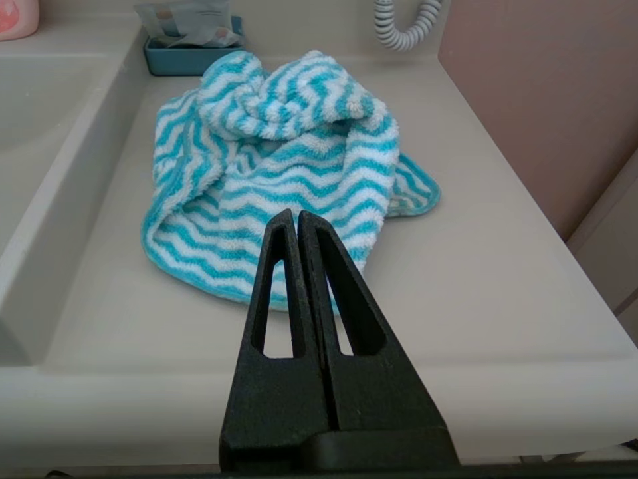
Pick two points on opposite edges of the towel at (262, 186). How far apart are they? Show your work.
True span: about 19.1 cm
Endpoints: (164, 270), (372, 95)
Span in pixels = sqrt((372 - 164)^2 + (270 - 95)^2) = 272 px
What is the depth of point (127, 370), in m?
0.257
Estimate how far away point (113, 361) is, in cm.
26.2
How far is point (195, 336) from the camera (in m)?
0.276
